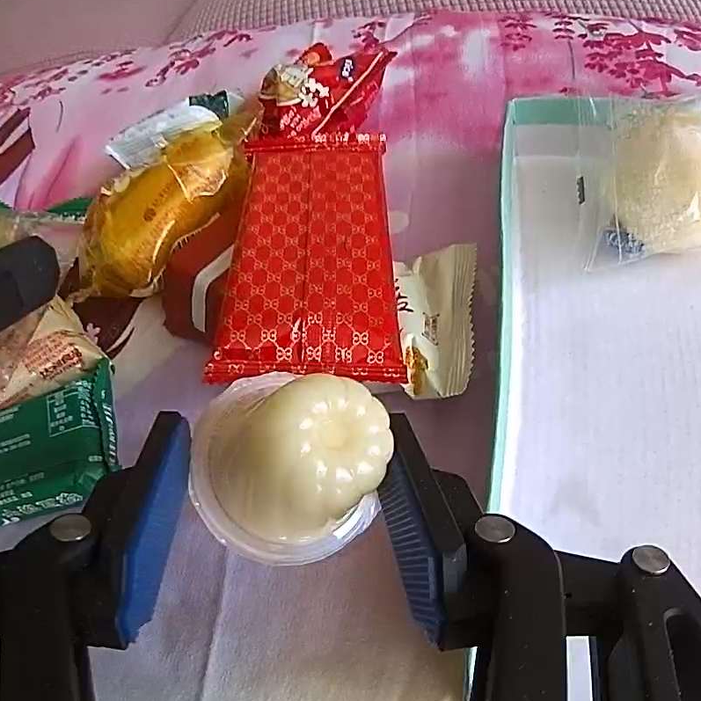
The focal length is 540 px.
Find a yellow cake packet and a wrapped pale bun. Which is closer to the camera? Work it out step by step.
Yellow cake packet: at (161, 218), depth ≈ 21.8 cm
Wrapped pale bun: at (671, 183), depth ≈ 14.6 cm
Depths: 14.6 < 21.8
Answer: wrapped pale bun
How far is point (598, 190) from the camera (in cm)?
17.7
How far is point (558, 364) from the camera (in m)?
0.16
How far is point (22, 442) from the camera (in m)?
0.19
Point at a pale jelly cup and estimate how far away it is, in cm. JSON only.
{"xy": [297, 469], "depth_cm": 9.4}
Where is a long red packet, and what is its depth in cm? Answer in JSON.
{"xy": [310, 262], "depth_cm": 18.1}
